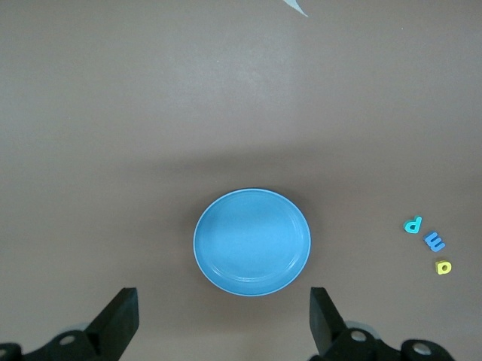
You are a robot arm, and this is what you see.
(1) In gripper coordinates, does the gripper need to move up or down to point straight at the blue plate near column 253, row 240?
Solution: down
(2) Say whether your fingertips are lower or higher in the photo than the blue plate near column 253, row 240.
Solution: lower
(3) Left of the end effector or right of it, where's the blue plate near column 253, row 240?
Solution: right
